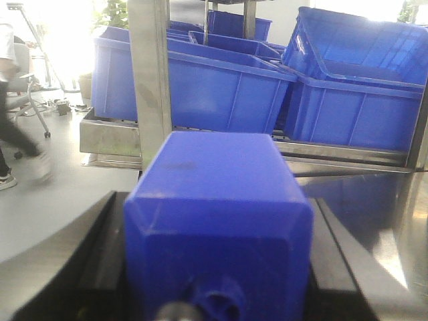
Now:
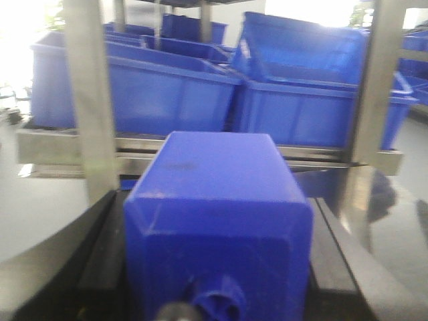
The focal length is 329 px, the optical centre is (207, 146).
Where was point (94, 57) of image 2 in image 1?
[156, 51]
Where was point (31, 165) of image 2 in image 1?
[90, 154]
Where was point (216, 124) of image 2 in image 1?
[269, 121]
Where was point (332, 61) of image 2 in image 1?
[391, 59]
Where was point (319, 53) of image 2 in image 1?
[378, 51]
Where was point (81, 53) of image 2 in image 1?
[145, 47]
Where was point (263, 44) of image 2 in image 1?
[318, 40]
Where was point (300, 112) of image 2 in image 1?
[359, 111]
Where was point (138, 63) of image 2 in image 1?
[195, 58]
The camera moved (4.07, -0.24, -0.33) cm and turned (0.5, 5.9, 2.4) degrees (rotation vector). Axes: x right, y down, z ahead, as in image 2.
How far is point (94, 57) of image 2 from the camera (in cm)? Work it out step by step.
Match in image 1: (156, 51)
Lens distortion: small
Without the rotation = (156, 51) rotated by (-0.5, -5.9, -2.4) degrees = (117, 55)
Shift in x = 117 - 94 = 23 px
Pixels from centre = 117 - 207 = -90 px
Depth = (focal length × move right - pixels from centre × move ahead) / shift = (329 × 4.07 - (-90) × (-0.33)) / 23 = (1339.03 - 29.7) / 23 = 1309.33 / 23 = 56.9 cm
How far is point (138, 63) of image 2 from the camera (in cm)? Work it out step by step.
Match in image 1: (195, 58)
Lens distortion: small
Without the rotation = (195, 58) rotated by (-0.5, -5.9, -2.4) degrees = (157, 62)
Shift in x = 157 - 138 = 19 px
Pixels from centre = 157 - 207 = -50 px
Depth = (focal length × move right - pixels from centre × move ahead) / shift = (329 × 4.07 - (-50) × (-0.33)) / 19 = (1339.03 - 16.5) / 19 = 1322.53 / 19 = 69.6 cm
